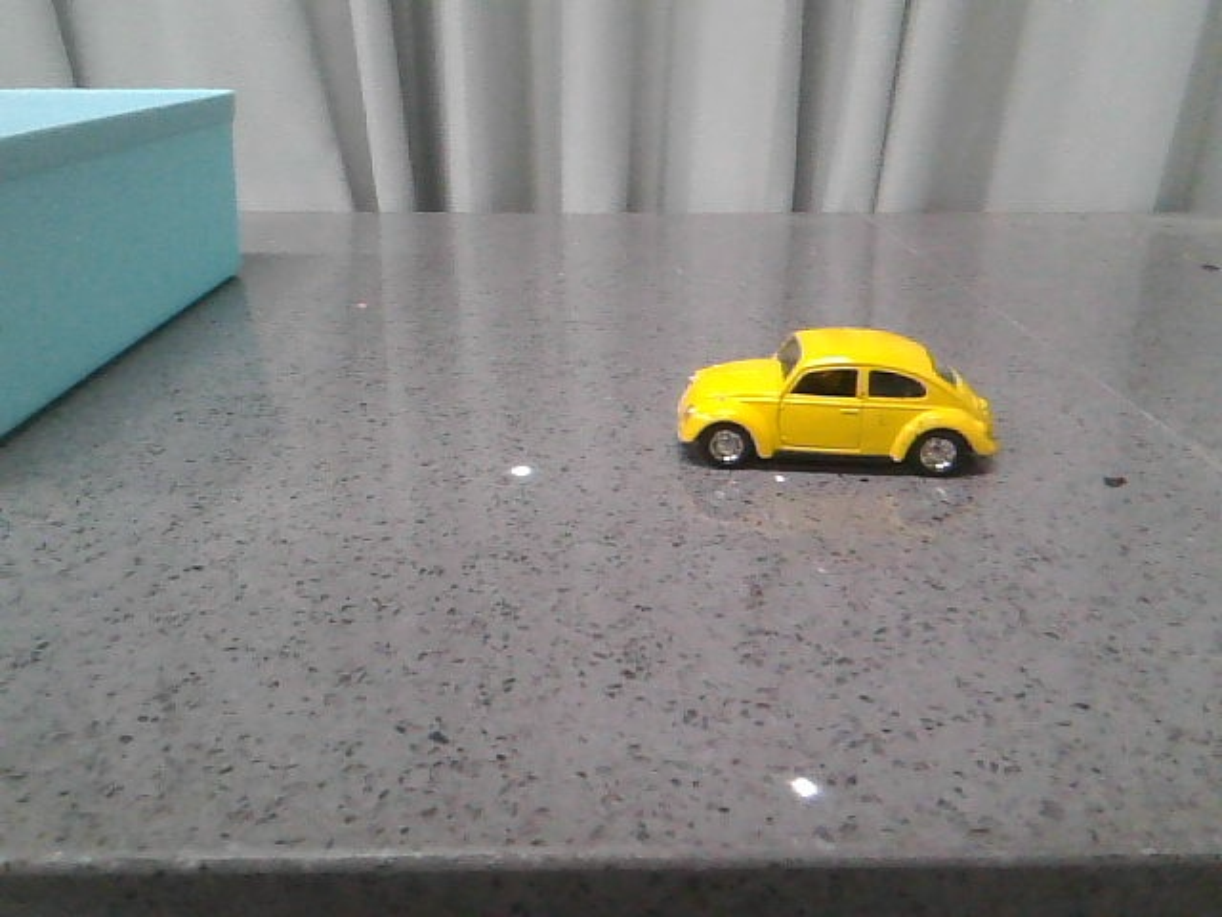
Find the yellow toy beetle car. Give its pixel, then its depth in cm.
(881, 394), 30.4 cm
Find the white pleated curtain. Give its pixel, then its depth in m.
(346, 106), 0.791 m
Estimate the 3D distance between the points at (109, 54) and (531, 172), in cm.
34.2
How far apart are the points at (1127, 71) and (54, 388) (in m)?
0.775
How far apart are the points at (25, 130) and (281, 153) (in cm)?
21.5
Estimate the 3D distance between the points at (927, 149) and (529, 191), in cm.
33.5
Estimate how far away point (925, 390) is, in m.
0.304
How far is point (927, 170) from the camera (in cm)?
74.7
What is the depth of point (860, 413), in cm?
30.3
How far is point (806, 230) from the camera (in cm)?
79.3
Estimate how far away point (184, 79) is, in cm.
72.5
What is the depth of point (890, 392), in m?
0.304
